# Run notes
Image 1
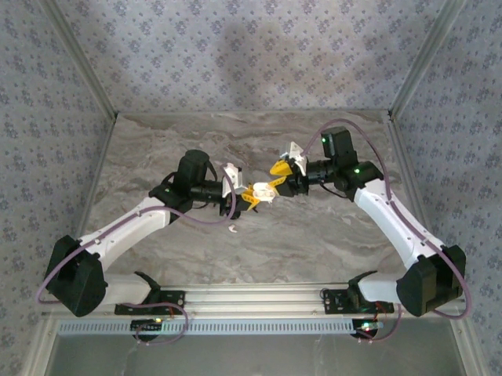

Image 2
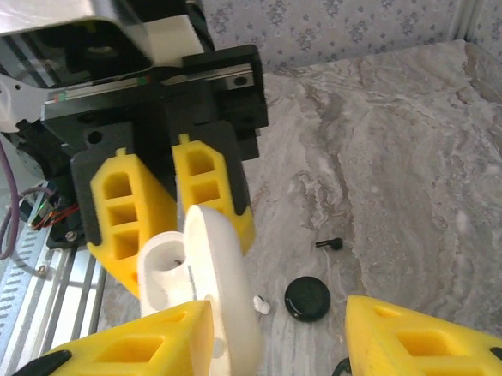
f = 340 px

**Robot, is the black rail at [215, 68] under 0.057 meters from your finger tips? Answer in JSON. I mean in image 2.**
{"result": false}

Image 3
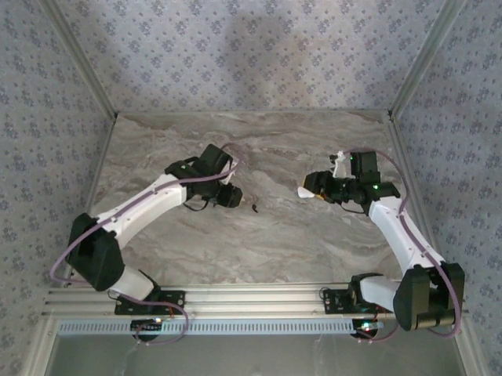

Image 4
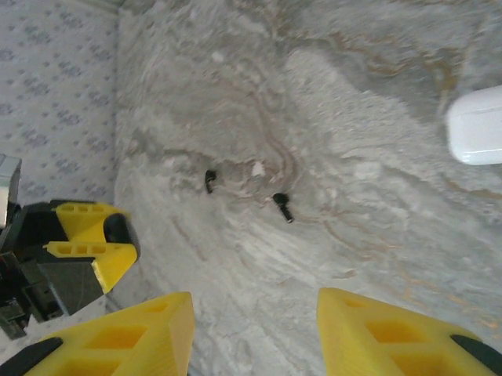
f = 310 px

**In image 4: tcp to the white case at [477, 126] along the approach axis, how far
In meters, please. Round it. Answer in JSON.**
{"result_m": 0.10}

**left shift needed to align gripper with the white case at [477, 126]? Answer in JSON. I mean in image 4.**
{"result": false}

